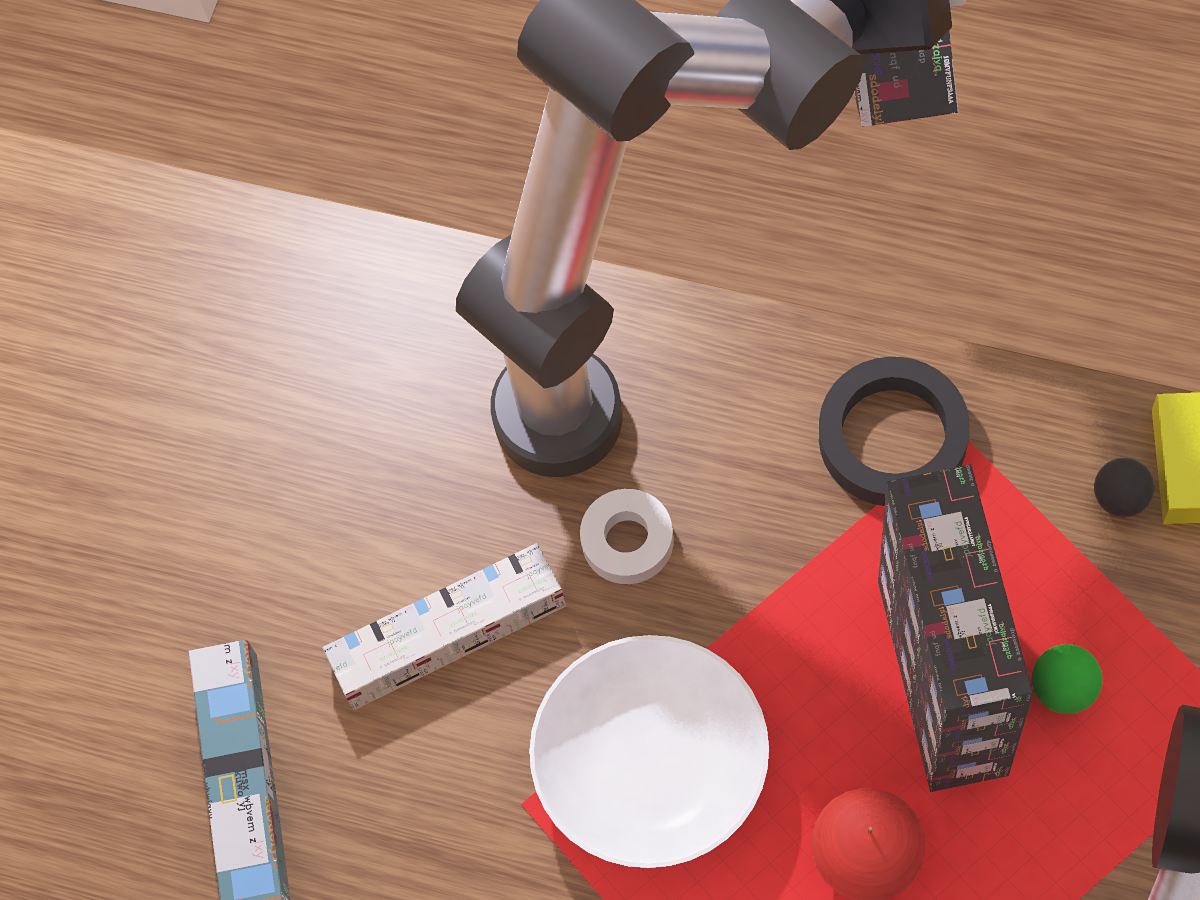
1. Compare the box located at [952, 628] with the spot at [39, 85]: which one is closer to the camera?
The box located at [952, 628].
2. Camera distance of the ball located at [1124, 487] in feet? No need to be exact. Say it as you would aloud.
Six feet.
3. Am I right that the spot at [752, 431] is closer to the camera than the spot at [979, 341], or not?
Yes.
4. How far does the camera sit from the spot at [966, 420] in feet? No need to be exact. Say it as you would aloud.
Six feet.
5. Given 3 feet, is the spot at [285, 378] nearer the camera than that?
No.
